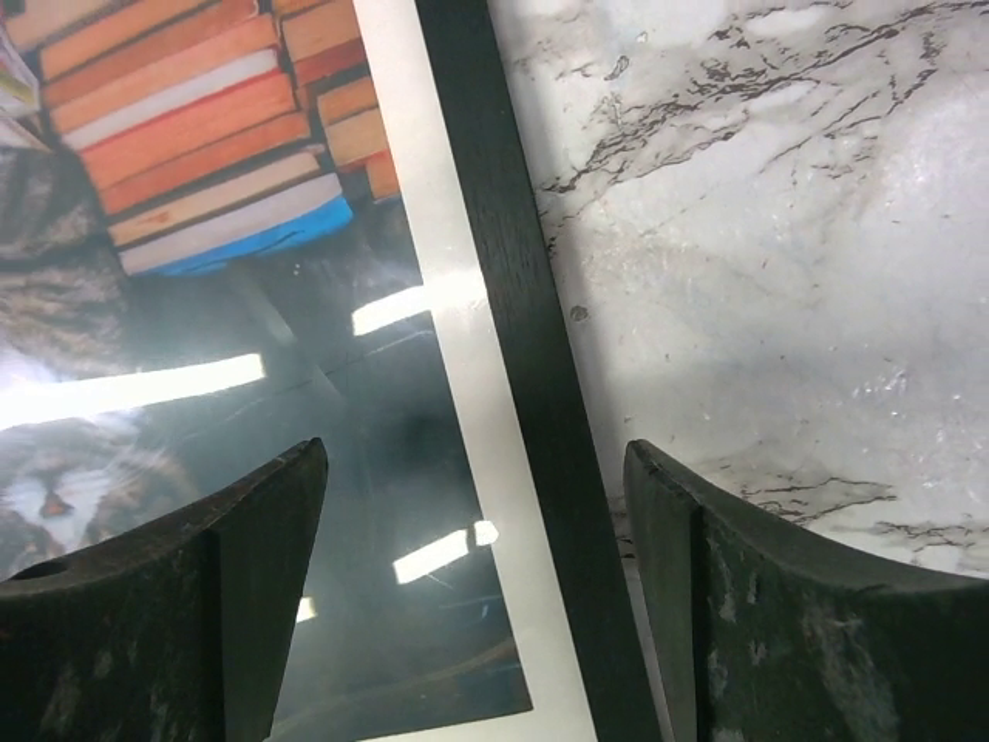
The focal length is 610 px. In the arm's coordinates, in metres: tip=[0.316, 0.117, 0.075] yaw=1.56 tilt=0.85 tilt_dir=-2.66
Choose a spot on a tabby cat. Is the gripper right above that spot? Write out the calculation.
Tabby cat: at (81, 479)
Spot straight below the gripper: (555, 415)
Error right in the picture: about -0.192 m
Error up in the picture: about -0.034 m
Picture right, in the arm's axes = (cos(yaw), sin(yaw)) = (cos(1.56), sin(1.56)) = (0.011, 1.000)
Picture up, in the arm's axes = (-sin(yaw), cos(yaw)) = (-1.000, 0.011)
Move = error right * picture right + error up * picture up = -0.192 * (0.011, 1.000) + (-0.034) * (-1.000, 0.011) = (0.032, -0.192) m
Goal = tip + move = (0.316, 0.117) + (0.032, -0.192) = (0.348, -0.075) m
Distance to move = sqrt(0.032^2 + (-0.192)^2) = 0.195 m
Lined up (within 0.02 m)? 0.195 >= 0.02, so no
